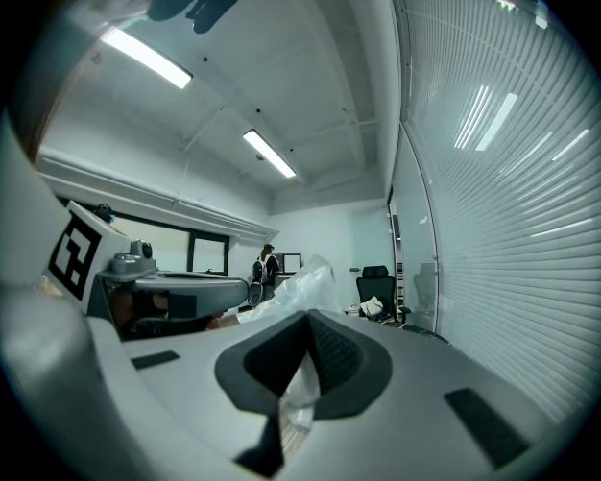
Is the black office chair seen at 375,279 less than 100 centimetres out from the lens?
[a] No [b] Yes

[a] No

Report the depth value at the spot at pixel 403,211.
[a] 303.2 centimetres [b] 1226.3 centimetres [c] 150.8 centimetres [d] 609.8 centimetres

[c] 150.8 centimetres

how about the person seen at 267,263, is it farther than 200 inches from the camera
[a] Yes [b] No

[b] No

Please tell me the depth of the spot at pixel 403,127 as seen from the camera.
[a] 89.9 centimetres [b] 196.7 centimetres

[a] 89.9 centimetres

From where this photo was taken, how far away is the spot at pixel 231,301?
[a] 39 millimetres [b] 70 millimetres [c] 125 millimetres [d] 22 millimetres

[c] 125 millimetres

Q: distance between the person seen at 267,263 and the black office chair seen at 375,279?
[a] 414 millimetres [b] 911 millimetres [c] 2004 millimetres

[c] 2004 millimetres

